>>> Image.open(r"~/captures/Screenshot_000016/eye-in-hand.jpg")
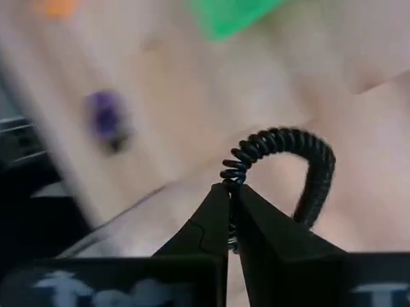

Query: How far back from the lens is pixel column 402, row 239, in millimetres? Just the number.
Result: 235
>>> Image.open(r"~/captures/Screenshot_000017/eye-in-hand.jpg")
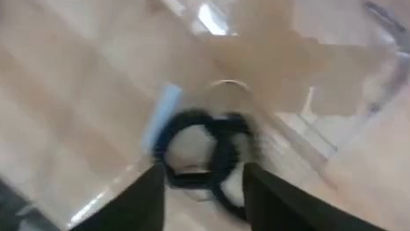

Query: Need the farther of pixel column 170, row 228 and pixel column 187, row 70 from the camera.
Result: pixel column 170, row 228
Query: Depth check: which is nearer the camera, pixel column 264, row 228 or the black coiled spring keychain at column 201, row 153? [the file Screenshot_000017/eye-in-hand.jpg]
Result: pixel column 264, row 228
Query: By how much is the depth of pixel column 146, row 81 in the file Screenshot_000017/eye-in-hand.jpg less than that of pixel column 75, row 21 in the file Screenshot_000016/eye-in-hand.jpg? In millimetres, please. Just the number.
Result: 160
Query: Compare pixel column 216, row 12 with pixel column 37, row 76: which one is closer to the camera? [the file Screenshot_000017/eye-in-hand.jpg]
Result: pixel column 216, row 12
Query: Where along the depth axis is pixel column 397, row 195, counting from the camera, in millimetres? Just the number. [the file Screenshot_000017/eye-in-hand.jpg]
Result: 160
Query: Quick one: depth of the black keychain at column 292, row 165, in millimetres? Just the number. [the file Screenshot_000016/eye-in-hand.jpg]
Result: 259
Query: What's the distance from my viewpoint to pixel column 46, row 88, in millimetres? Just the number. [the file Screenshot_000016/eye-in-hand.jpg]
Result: 373
